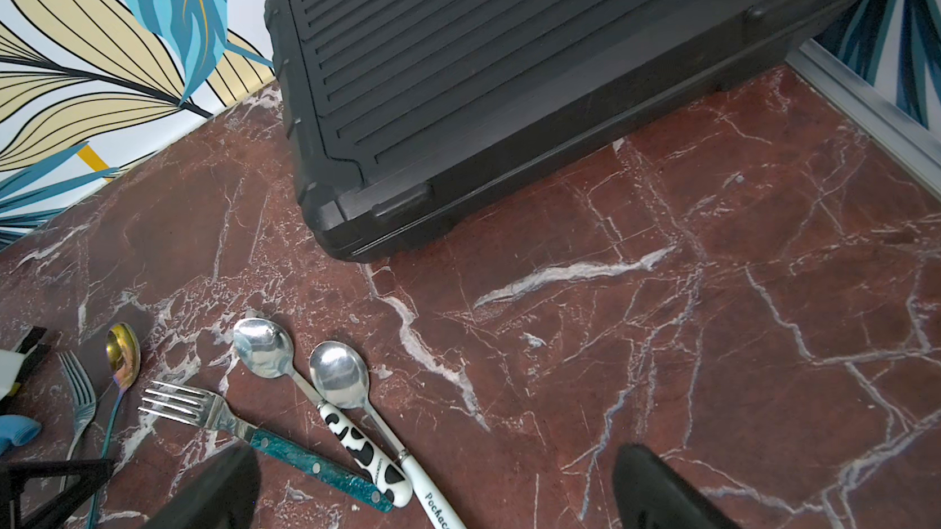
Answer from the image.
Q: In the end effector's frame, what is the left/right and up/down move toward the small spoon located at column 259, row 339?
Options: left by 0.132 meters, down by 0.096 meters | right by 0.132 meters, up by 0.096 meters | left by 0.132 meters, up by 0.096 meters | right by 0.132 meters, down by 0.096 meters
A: left by 0.132 meters, down by 0.096 meters
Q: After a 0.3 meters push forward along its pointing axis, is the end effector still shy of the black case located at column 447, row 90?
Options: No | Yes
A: No
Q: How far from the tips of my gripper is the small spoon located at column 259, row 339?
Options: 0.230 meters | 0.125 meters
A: 0.230 meters
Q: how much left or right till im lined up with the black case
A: Right by 0.007 meters
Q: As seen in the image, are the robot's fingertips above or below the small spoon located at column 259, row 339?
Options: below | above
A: below
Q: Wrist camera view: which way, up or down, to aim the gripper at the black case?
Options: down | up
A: up
